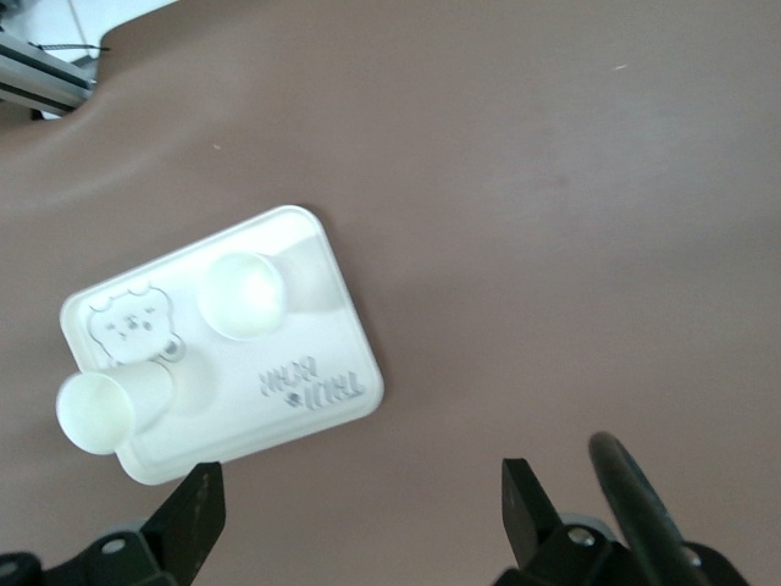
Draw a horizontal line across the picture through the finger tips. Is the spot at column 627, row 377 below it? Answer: no
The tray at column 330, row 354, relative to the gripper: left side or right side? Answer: left
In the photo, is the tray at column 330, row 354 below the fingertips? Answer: no
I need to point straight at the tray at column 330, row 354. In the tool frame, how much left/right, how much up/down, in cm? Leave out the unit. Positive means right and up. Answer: (-5.0, -3.6)
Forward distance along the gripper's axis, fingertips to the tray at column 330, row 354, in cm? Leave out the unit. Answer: 30.9
